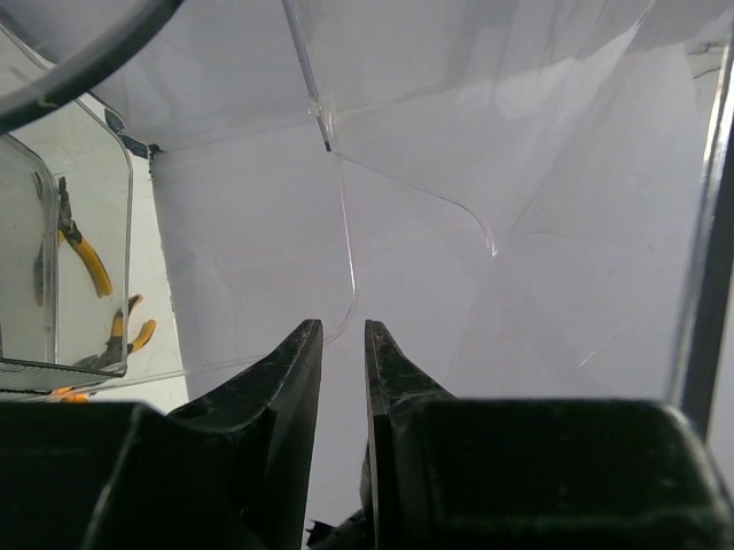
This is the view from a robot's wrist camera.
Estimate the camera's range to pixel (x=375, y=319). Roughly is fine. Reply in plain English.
The camera is separated from pixel (x=375, y=319) by 0.79m.
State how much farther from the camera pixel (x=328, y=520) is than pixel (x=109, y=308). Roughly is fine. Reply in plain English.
Depth-wise, pixel (x=328, y=520) exceeds pixel (x=109, y=308) by 0.21m.
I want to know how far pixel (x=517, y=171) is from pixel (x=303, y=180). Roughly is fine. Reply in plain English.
The Euclidean distance from pixel (x=517, y=171) to pixel (x=303, y=180) measures 0.38m.
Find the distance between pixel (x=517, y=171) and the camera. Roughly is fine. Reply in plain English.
The distance between the lens and pixel (x=517, y=171) is 0.78m.
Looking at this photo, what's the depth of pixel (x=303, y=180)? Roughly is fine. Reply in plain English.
Measured from the camera, pixel (x=303, y=180) is 0.80m away.
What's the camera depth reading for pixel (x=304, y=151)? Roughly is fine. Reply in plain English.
The estimated depth of pixel (x=304, y=151) from the camera is 0.81m.
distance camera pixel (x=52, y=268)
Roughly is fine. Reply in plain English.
The distance from the camera to pixel (x=52, y=268) comes out to 0.48m.
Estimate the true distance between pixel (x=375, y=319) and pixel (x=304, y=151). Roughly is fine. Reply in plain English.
The 3D distance between pixel (x=375, y=319) and pixel (x=304, y=151) comes to 0.32m.
